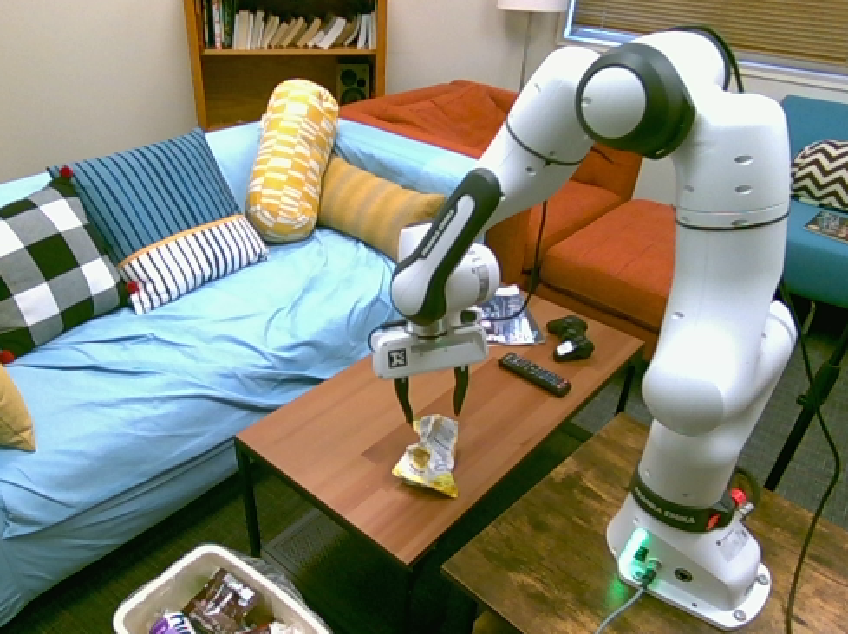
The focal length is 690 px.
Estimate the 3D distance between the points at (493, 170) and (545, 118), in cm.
9.2
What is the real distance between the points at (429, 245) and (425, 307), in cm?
8.9
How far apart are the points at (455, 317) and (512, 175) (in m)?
0.321
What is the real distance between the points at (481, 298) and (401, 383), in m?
0.222
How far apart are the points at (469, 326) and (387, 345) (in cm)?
14.1
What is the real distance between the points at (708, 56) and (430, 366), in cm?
60.9
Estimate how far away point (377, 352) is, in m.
1.131
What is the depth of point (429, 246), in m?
0.929
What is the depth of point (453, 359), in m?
1.168
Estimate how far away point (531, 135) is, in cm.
80.9
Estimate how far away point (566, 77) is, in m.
0.765
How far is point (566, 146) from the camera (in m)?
0.809
